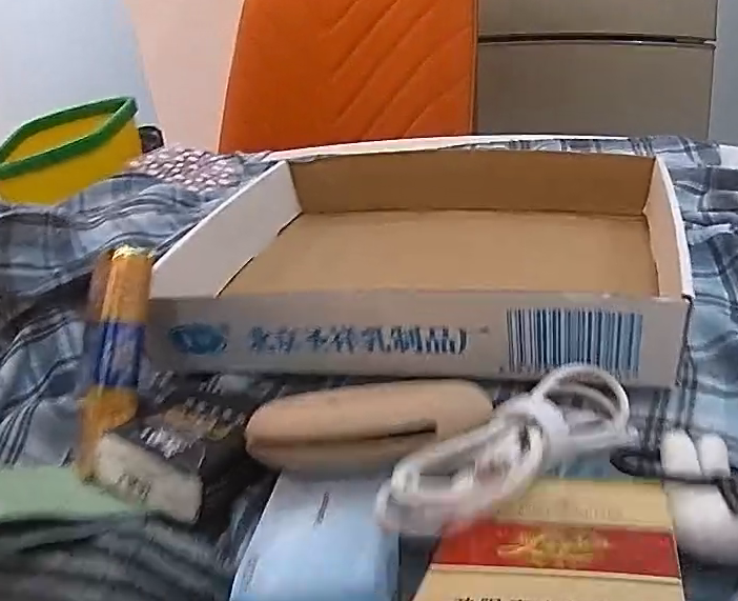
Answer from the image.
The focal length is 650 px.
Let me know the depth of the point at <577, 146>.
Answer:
~48.9 centimeters
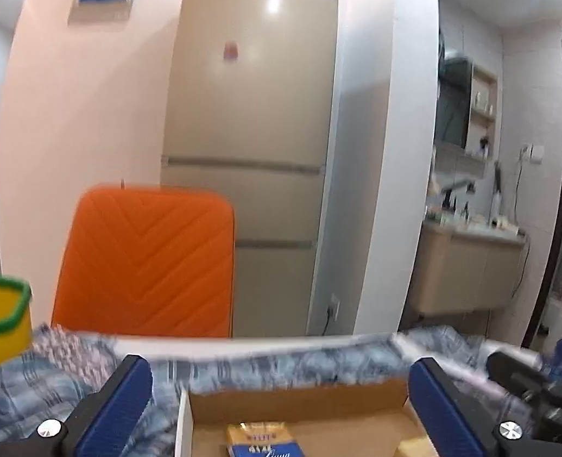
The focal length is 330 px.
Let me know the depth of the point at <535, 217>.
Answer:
~159.2 centimeters
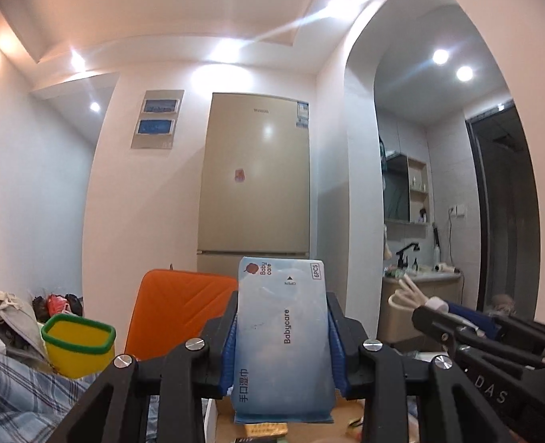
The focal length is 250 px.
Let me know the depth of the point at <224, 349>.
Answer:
~7.7 centimeters
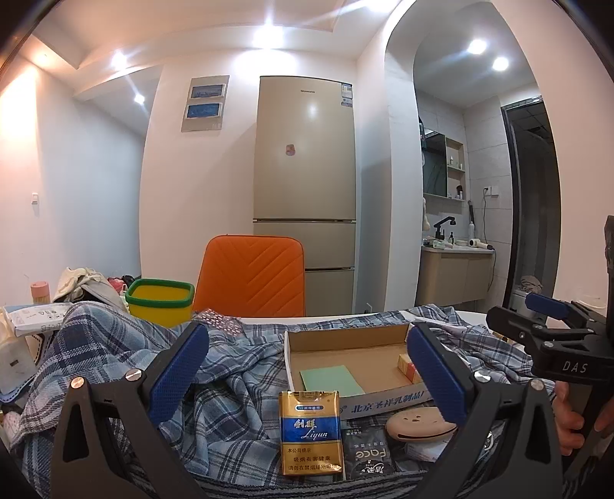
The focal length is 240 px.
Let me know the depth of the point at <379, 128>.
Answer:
~134.5 centimeters
